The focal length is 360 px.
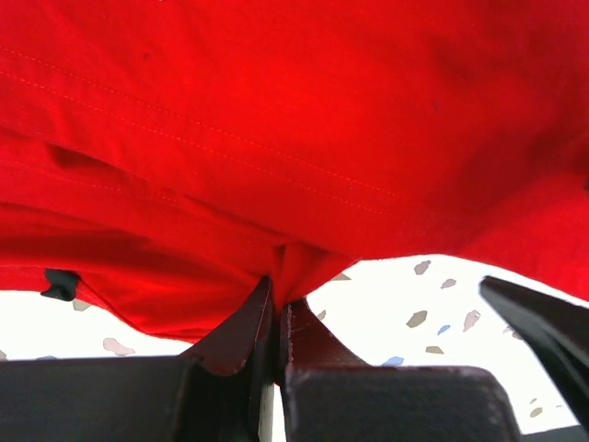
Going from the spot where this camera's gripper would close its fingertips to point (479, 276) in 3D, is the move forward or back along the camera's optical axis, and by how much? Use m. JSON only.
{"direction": "forward", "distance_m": 0.067}

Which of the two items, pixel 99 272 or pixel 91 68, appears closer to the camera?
pixel 91 68

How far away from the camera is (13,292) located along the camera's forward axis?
0.17 meters

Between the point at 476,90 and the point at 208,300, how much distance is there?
12.9 cm

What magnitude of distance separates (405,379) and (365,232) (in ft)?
0.34

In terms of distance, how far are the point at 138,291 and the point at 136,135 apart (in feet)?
0.23

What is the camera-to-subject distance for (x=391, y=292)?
212mm

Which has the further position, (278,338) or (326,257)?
(326,257)

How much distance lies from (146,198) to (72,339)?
0.383 ft

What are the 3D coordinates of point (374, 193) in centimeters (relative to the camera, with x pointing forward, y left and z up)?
(13.1, -2.7, 1.1)

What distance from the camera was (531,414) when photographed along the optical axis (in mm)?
314

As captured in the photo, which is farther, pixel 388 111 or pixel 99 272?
pixel 99 272

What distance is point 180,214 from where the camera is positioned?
0.447ft

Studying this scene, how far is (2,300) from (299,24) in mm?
190

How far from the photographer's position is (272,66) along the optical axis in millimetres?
115

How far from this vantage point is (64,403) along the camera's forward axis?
0.101 feet

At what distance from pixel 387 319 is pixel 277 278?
0.12 meters

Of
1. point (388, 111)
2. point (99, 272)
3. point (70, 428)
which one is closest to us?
point (70, 428)

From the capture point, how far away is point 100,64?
11.2 cm

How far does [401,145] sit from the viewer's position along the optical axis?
0.13 m

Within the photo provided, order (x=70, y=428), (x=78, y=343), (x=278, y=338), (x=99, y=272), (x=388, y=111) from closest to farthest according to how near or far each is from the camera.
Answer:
(x=70, y=428) < (x=278, y=338) < (x=388, y=111) < (x=99, y=272) < (x=78, y=343)

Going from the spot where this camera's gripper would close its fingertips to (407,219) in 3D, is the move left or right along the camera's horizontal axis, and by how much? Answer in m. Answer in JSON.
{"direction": "right", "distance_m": 0.049}

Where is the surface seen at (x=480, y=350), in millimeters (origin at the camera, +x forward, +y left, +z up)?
(254, -129, -90)

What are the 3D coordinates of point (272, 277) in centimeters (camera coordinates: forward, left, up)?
(13.7, 1.1, -2.0)

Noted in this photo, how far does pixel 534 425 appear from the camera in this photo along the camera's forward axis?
32.6 centimetres

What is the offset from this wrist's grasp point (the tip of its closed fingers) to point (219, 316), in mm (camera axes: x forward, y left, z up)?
(3, 26, -15)

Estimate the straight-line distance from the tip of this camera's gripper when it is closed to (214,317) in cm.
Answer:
3.2
